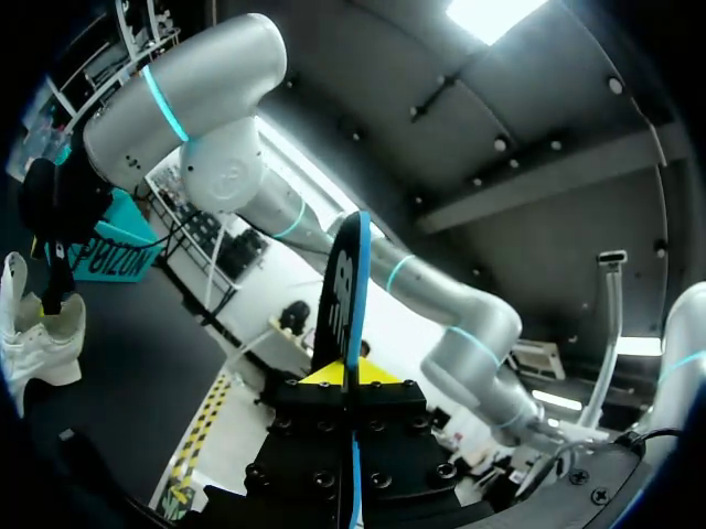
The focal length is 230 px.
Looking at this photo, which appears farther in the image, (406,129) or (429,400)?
(429,400)

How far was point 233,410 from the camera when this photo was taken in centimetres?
148.7

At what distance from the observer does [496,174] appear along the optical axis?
1881 mm

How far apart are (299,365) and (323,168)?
264.9cm

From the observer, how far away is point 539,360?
2741 mm

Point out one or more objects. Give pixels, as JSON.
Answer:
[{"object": "insole", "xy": [344, 298]}]

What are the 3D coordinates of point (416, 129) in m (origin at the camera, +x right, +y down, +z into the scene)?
(0.751, -1.682, 2.342)

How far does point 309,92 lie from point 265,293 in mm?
3131

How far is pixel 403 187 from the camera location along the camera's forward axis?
3.255 meters

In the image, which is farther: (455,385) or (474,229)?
(474,229)

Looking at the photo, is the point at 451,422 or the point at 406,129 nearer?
the point at 406,129

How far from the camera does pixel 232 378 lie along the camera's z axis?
1989 mm

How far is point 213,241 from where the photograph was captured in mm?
2382

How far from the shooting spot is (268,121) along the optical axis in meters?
2.732

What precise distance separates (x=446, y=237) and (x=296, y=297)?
7.947ft

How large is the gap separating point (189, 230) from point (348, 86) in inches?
108.16

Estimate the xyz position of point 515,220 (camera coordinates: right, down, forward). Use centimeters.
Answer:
(197.9, -60.4, 229.8)

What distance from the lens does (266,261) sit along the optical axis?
9.627ft
